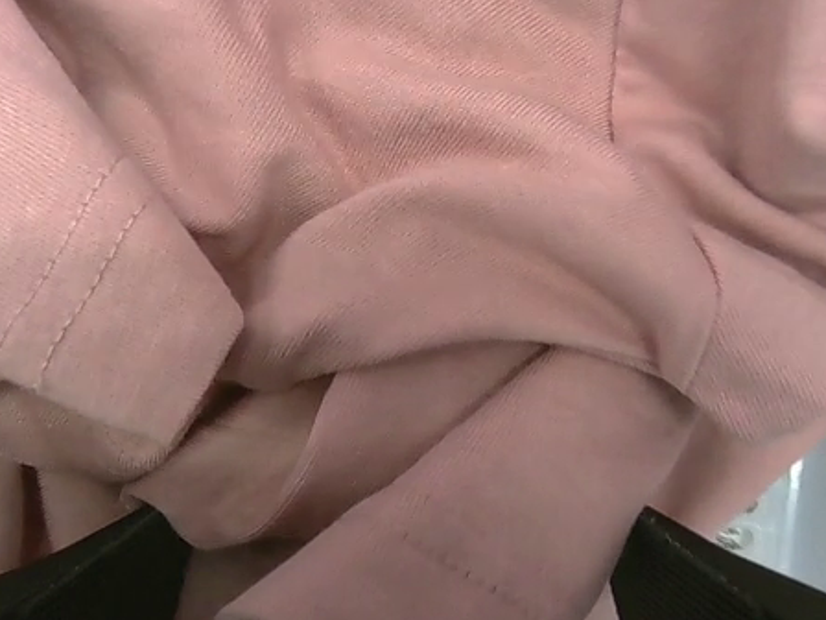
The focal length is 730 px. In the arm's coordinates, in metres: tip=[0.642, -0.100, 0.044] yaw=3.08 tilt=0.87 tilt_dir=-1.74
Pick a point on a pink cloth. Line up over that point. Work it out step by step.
Pink cloth: pixel (397, 275)
Where the gripper would land: (394, 510)
Offset right in the picture ≈ -0.004 m
Offset up in the picture ≈ 0.041 m
Picture right, in the arm's axes = (cos(yaw), sin(yaw)) = (cos(3.08), sin(3.08)) = (-0.998, 0.062)
Picture up, in the arm's axes = (-sin(yaw), cos(yaw)) = (-0.062, -0.998)
Move = offset right × picture right + offset up × picture up = -0.004 × (-0.998, 0.062) + 0.041 × (-0.062, -0.998) = (0.001, -0.041) m
Goal = tip + move = (0.642, -0.100) + (0.001, -0.041) = (0.643, -0.141) m
Length of the move = √(0.001² + (-0.041)²) = 0.041 m
Lined up to begin with (within 0.02 m)? 0.041 ≥ 0.02, so no
